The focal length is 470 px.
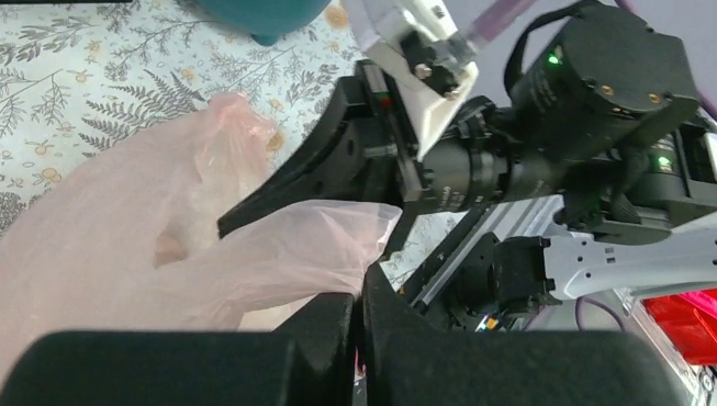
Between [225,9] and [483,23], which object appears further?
[225,9]

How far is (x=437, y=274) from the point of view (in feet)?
2.072

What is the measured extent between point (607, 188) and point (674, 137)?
0.178 feet

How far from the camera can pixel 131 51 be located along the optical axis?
1.708ft

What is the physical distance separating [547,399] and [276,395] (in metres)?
0.020

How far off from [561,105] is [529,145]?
35 millimetres

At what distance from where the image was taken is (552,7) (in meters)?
0.662

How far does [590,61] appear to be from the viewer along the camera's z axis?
0.195m

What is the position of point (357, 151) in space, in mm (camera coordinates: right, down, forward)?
(0, -23, 215)

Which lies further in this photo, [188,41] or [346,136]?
[188,41]

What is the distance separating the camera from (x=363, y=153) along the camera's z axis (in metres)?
0.210

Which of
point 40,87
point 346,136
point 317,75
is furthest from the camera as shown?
point 317,75

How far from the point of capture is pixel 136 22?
0.535 meters

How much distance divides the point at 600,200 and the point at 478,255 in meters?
0.409

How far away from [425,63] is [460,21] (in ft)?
2.152

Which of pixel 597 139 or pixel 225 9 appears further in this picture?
pixel 225 9

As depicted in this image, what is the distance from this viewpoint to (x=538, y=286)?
505 mm

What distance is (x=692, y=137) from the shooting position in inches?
10.88

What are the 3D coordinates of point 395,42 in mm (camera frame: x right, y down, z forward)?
(14, -59, 172)

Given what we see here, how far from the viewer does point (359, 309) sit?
10.5cm

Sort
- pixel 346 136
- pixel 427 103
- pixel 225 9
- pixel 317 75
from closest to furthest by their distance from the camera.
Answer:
1. pixel 427 103
2. pixel 346 136
3. pixel 225 9
4. pixel 317 75

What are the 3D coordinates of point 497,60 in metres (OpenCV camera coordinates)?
(0.221, -0.226, 0.740)

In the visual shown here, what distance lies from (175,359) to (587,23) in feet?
0.727
